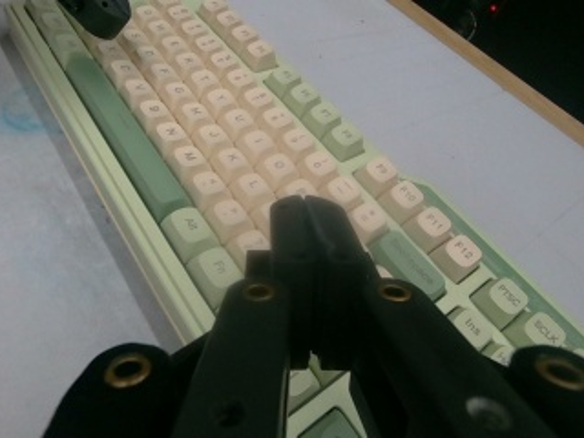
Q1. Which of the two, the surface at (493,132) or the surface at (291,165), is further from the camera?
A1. the surface at (493,132)

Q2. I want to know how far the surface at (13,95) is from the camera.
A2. 8.7 in

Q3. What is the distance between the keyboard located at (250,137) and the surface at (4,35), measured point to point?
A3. 7.5 in

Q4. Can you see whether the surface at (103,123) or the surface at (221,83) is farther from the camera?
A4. the surface at (221,83)

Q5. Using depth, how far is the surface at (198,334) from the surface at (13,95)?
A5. 7.4 in

